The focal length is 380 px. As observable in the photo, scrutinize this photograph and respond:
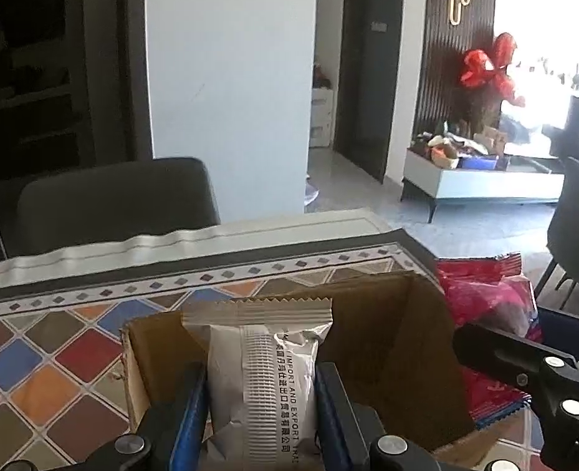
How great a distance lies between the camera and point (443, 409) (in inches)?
11.01

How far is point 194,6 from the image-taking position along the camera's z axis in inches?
43.01

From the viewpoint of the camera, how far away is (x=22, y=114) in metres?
2.497

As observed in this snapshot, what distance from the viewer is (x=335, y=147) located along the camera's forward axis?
368.7 centimetres

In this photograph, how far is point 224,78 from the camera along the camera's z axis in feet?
4.118

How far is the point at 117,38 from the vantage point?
1155mm

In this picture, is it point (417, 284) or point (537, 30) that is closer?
point (417, 284)

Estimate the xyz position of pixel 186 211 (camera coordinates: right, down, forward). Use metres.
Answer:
(-0.184, -0.046, 0.674)

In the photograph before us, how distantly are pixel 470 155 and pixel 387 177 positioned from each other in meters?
0.779

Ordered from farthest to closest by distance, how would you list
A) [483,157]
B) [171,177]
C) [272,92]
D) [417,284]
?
[483,157]
[272,92]
[171,177]
[417,284]

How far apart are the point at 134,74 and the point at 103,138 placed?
1.206 feet

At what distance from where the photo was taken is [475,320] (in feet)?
0.453

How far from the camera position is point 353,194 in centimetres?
274.0

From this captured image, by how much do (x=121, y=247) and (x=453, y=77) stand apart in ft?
8.359

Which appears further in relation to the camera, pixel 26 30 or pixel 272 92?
pixel 26 30

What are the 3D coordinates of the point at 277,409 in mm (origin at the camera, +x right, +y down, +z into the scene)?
(-3, 47, 97)

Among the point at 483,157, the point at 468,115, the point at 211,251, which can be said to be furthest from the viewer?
the point at 468,115

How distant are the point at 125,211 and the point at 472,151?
2291mm

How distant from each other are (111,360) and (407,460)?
397mm

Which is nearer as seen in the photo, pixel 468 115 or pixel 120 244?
pixel 120 244

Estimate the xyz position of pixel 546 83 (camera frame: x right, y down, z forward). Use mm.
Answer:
(2231, -1367, 2580)

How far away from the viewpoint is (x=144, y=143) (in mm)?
1256

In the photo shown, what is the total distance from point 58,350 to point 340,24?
353.1 cm
